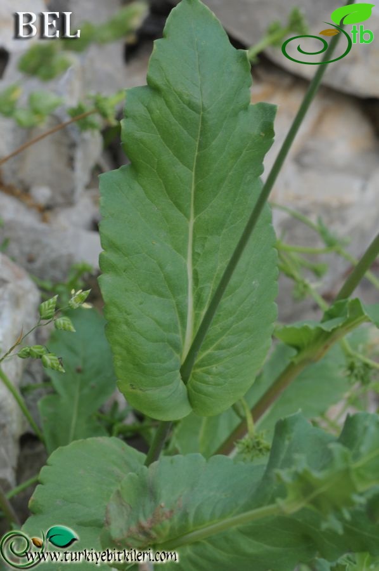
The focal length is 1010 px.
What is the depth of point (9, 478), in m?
0.31
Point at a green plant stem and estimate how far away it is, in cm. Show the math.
Location: (244, 238)
Opposite edges: (146, 463), (349, 3)
Span in the image = √((349 − 146)² + (463 − 3)²) = 503 px
True span ≈ 11.5 cm
Distance from the camera = focal length × true span / span in the image = 1010 × 11.5 / 503 = 23.1 cm
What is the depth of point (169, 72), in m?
0.26
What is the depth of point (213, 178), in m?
0.26
